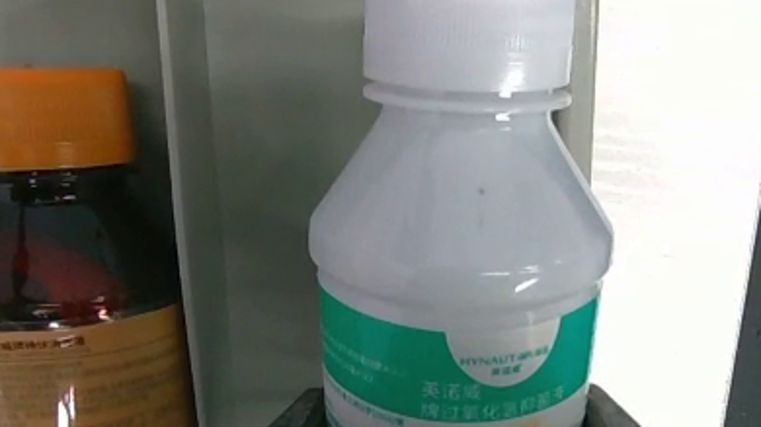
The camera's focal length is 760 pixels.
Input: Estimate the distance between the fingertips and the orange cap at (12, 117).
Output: 89mm
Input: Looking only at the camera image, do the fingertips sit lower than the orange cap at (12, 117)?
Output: yes
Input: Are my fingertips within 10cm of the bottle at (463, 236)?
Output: yes
